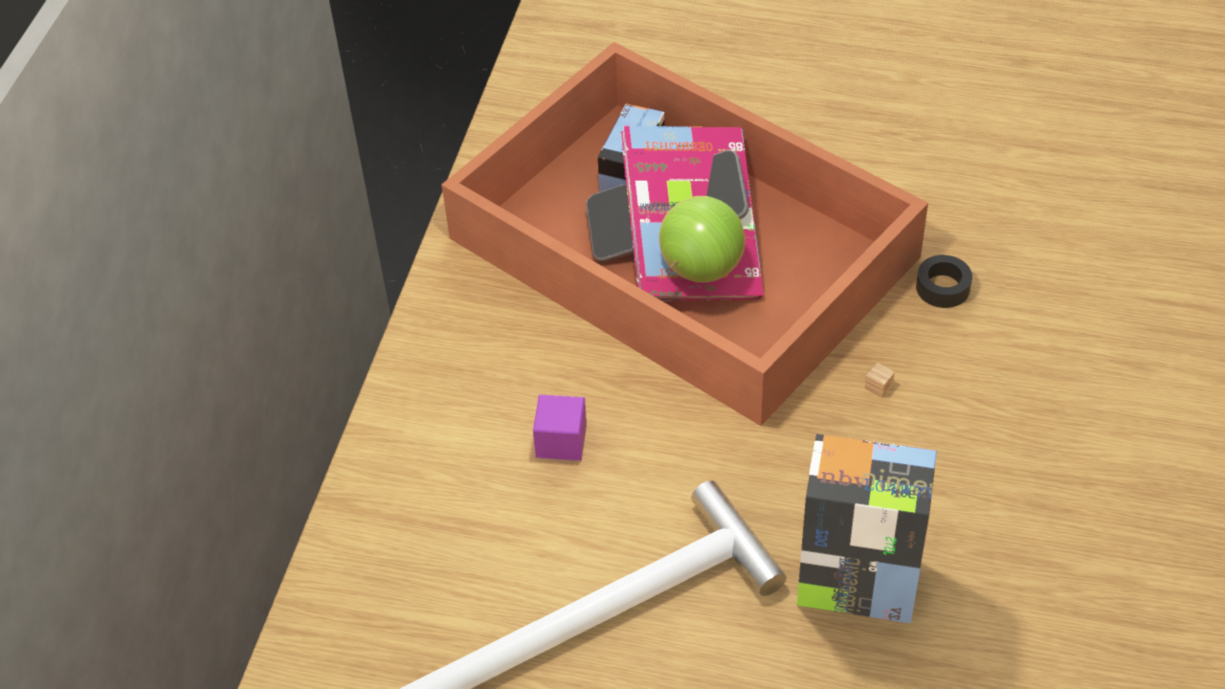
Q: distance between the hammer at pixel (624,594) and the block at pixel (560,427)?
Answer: It comes to 0.17 meters.
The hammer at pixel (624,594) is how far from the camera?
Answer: 1.48 meters or so.
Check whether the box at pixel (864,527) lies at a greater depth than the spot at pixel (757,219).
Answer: No.
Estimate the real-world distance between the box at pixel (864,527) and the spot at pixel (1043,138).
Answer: I get 0.62 meters.
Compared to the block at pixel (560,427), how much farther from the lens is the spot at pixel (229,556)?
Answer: The gap is 0.68 meters.
